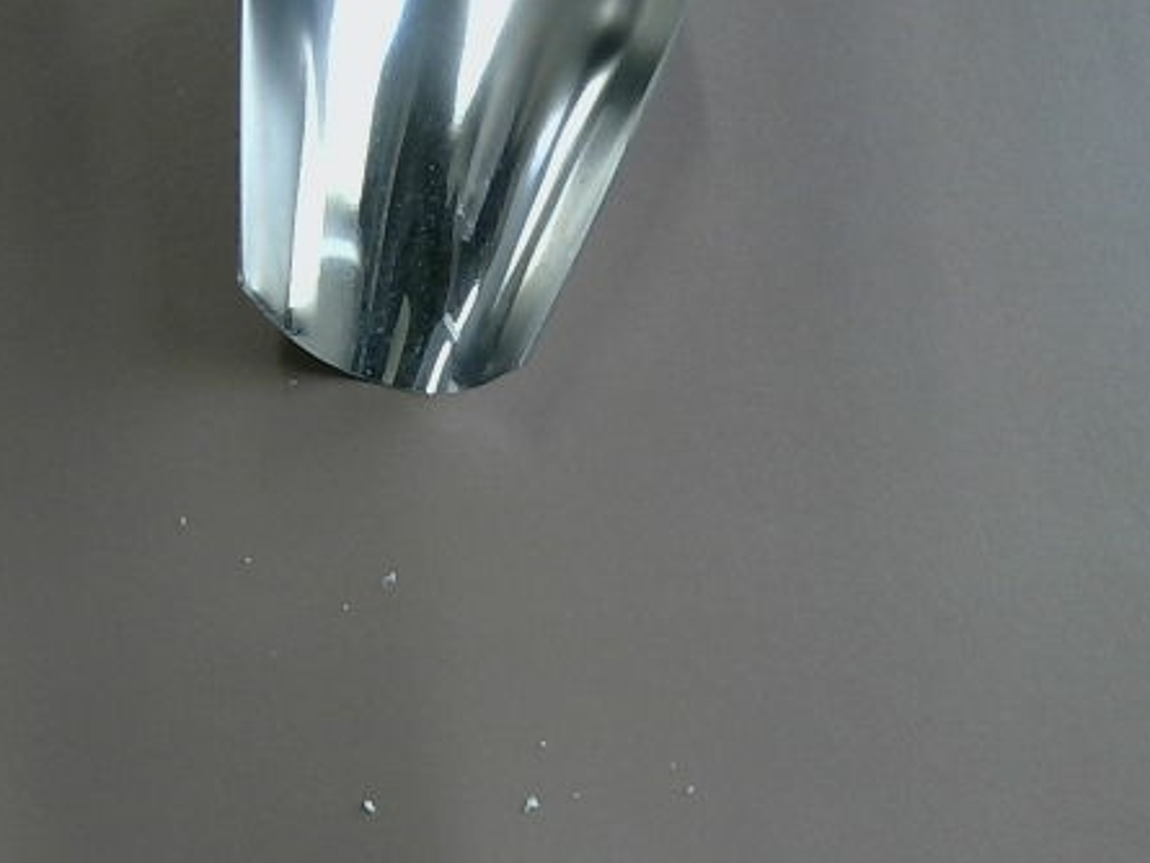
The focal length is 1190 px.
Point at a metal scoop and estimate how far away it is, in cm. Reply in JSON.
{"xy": [450, 120], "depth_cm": 27.3}
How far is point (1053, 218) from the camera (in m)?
0.286
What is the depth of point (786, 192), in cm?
29.0
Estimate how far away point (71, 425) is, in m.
0.297
